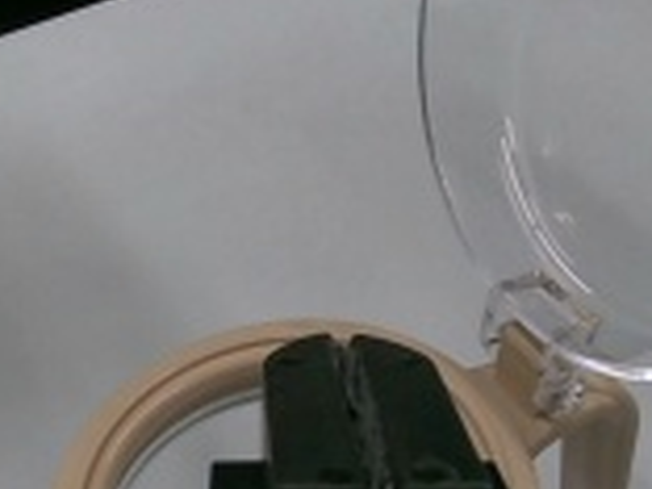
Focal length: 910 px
Where along the depth axis is the spot at 390,390, counting from the camera? Give it in cm. Number only.
9.6
I want to know how far the spot at 119,424 is from the camera. Give it in cm. Number only.
14.7
Estimate the real-world distance between the spot at 148,56 and the spot at 390,390. Give it in cm. Number only.
38.0
Which is nearer in depth, the spot at 135,14 or the spot at 114,185?
spot at 114,185
Please report the distance between the lens and the spot at 328,206. Give it in cm. Number only.
34.9
Quick check: how far is the spot at 135,14 from the spot at 328,206? Give it in cm. Number only.
19.7
